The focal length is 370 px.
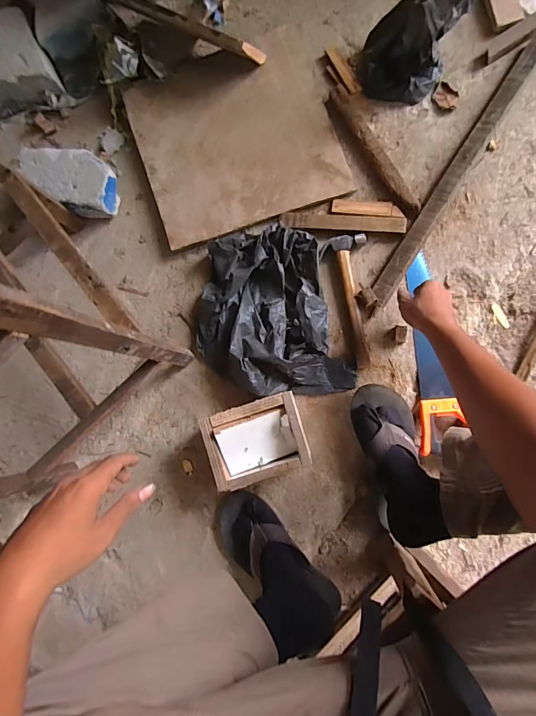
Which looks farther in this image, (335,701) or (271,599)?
(271,599)

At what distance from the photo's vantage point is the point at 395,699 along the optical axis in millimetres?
358

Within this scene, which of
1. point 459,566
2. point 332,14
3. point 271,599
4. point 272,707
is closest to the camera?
point 272,707

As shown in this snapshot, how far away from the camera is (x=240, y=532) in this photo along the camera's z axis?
66.1 centimetres

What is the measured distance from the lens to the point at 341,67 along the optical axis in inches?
28.57

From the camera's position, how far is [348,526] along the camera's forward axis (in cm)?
69.6

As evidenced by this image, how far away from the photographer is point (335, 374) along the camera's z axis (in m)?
0.68

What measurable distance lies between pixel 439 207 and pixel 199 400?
1.863 feet

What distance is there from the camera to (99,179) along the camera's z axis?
2.292 feet

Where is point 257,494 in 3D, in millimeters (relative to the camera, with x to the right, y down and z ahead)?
(-19, 254, 683)

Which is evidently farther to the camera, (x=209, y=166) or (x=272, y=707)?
(x=209, y=166)

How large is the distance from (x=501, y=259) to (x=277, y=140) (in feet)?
1.58

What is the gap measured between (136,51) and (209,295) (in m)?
0.49

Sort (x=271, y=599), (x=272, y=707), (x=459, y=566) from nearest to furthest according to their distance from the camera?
(x=272, y=707), (x=271, y=599), (x=459, y=566)

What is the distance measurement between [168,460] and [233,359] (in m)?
0.24

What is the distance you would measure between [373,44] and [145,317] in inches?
27.10

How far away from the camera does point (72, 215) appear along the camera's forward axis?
2.456ft

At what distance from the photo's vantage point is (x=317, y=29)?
2.454 ft

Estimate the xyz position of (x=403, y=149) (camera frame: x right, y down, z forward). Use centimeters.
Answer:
(26.4, -40.5, 71.6)

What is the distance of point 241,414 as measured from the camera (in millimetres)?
602

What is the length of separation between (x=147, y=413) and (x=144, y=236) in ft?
1.18

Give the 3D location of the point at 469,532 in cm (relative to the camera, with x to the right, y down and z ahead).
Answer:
(27.6, 23.9, 50.3)

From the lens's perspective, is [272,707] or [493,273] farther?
[493,273]
